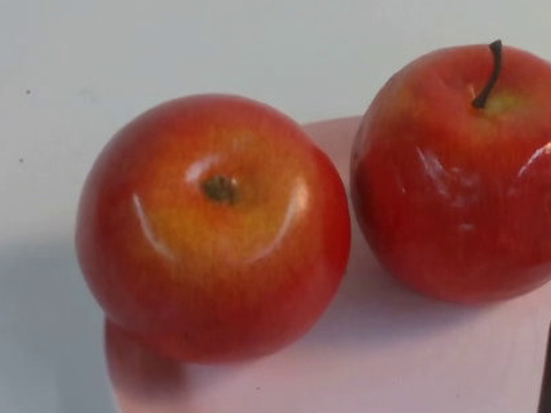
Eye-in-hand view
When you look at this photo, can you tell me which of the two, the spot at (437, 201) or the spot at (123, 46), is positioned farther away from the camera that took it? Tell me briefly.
Farther: the spot at (123, 46)

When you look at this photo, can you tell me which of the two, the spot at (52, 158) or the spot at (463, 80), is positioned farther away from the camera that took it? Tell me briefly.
Farther: the spot at (52, 158)

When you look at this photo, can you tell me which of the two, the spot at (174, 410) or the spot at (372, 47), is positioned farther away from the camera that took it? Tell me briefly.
Farther: the spot at (372, 47)

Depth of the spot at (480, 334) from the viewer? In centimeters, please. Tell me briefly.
It's 22.1 centimeters away.

